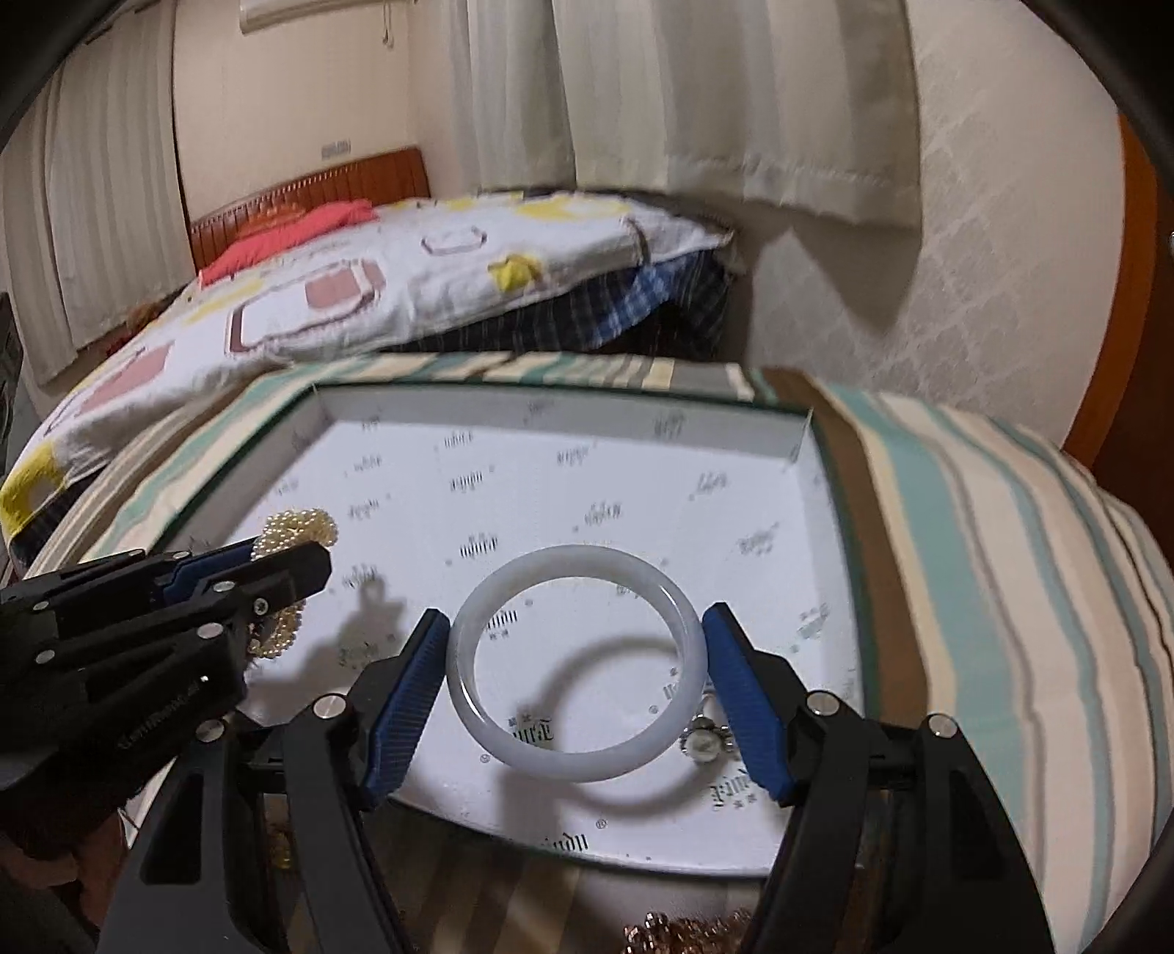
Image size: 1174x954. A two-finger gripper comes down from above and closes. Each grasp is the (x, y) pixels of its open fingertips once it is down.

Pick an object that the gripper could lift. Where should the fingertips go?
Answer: [[415, 845], [441, 779]]

